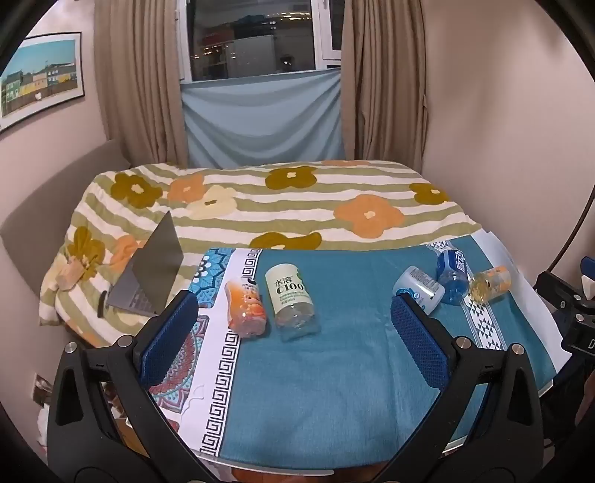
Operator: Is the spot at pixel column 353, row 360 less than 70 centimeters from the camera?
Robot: yep
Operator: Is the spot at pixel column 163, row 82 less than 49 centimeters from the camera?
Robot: nope
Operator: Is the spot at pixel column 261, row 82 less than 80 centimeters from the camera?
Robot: nope
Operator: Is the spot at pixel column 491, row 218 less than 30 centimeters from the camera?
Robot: nope
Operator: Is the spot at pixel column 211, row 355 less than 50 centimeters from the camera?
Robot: yep
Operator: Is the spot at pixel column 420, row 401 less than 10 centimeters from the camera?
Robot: nope
